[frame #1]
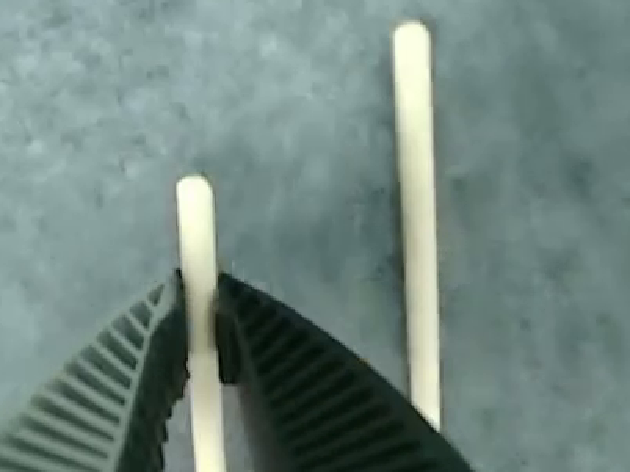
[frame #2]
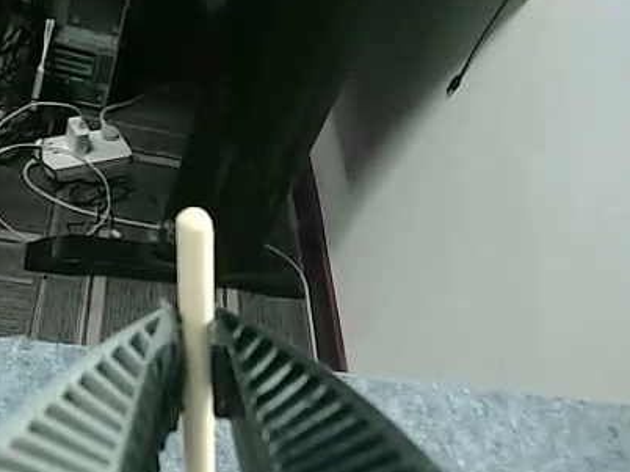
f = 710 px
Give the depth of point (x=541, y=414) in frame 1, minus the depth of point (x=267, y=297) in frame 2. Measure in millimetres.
-1071 millimetres
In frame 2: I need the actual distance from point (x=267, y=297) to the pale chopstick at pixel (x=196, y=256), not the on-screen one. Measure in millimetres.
1130 millimetres
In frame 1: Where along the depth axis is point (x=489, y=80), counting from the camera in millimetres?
141 millimetres
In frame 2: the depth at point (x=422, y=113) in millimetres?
1034 millimetres
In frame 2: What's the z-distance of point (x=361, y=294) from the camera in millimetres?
1108 millimetres
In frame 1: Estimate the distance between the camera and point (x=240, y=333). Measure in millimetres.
115 millimetres
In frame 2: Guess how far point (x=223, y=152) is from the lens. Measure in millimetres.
1068 millimetres
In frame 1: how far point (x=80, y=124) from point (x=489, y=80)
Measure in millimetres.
79 millimetres
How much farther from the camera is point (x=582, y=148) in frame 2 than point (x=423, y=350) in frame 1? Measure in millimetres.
565 millimetres
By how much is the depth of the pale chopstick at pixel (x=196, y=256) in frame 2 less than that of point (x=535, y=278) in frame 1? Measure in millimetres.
37 millimetres
